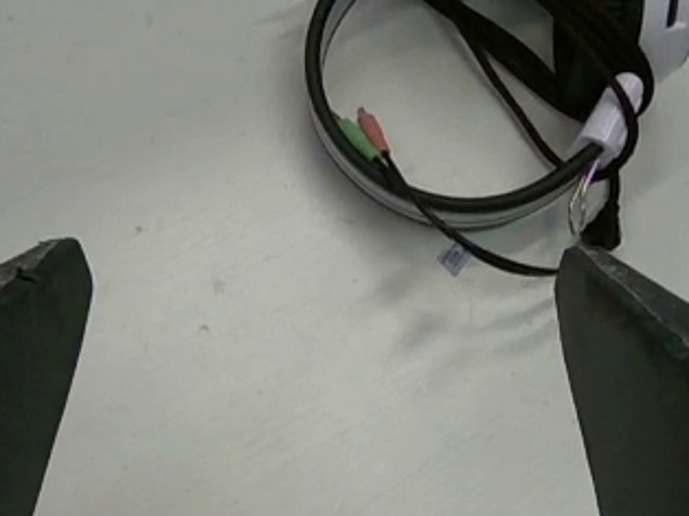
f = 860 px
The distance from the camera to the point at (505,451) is 36.4 cm.
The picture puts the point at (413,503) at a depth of 35.3 cm.
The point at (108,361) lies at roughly 36.5 cm from the camera.
